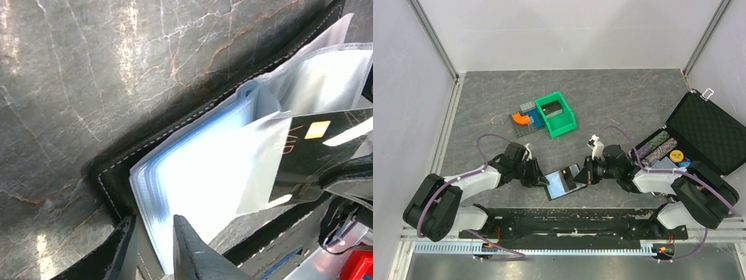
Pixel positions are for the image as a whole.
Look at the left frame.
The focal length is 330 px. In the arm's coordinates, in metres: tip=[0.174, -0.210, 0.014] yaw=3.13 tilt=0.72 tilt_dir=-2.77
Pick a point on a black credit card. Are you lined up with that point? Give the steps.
Black credit card: pixel (318, 141)
Going straight down, the gripper lands at: (153, 221)
Error right in the picture ≈ 0.079 m
Error up in the picture ≈ 0.026 m
Picture right, in the arm's axes = (cos(yaw), sin(yaw)) = (cos(3.13), sin(3.13)) = (-1.000, 0.012)
Picture up, in the arm's axes = (-sin(yaw), cos(yaw)) = (-0.012, -1.000)
Move = error right × picture right + error up × picture up = 0.079 × (-1.000, 0.012) + 0.026 × (-0.012, -1.000) = (-0.079, -0.025) m
Goal = tip + move = (0.174, -0.210) + (-0.079, -0.025) = (0.095, -0.235) m
Distance to move = √((-0.079)² + (-0.025)²) = 0.083 m
Lined up (within 0.02 m)? 0.083 ≥ 0.02, so no
